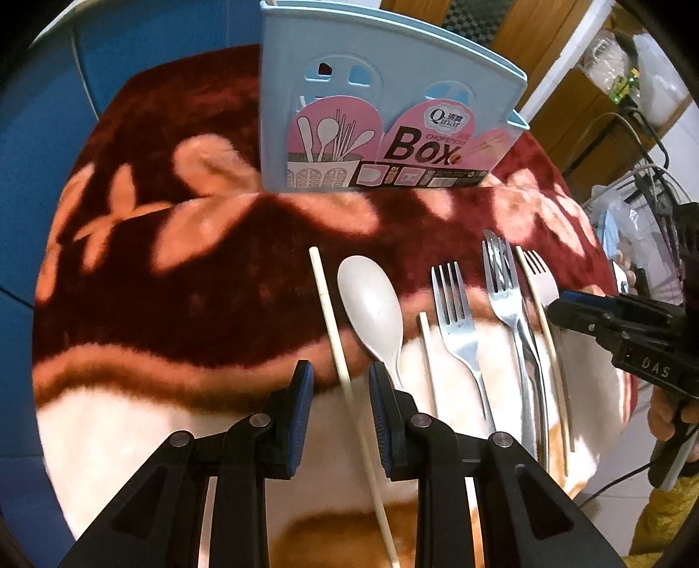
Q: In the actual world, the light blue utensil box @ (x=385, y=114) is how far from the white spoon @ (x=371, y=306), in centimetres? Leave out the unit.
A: 10.0
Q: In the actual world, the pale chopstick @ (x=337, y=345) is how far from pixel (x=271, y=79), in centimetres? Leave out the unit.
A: 13.0
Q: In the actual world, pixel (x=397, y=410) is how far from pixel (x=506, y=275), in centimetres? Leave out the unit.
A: 12.6
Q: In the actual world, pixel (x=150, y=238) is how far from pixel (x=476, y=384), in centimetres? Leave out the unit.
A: 20.8
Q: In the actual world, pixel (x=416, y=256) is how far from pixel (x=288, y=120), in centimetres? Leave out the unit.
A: 10.3
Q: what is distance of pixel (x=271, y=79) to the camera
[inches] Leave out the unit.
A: 3.5
